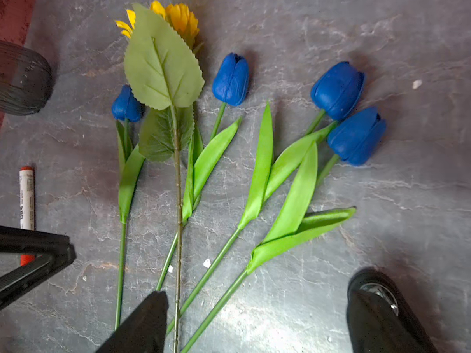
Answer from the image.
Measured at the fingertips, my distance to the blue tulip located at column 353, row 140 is 13.7 cm.
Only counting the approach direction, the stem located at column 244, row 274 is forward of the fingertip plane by 10.7 cm.
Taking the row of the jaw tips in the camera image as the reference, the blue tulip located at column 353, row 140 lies above it.
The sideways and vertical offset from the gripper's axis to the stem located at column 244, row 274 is 1.0 cm to the left and 10.7 cm down.
